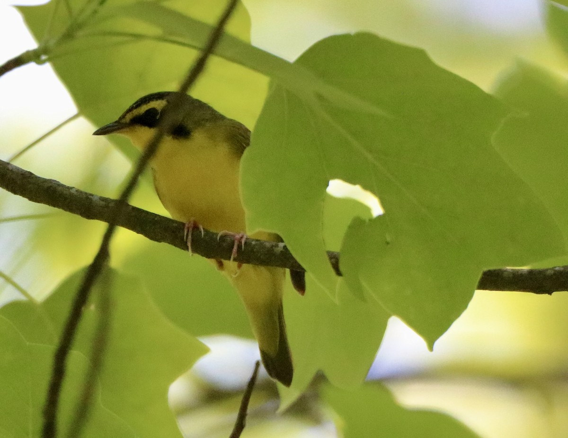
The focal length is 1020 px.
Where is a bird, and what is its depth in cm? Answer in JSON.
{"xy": [213, 205], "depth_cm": 37.3}
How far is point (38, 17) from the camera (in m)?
0.31
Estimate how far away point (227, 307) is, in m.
0.36
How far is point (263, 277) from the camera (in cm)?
39.4
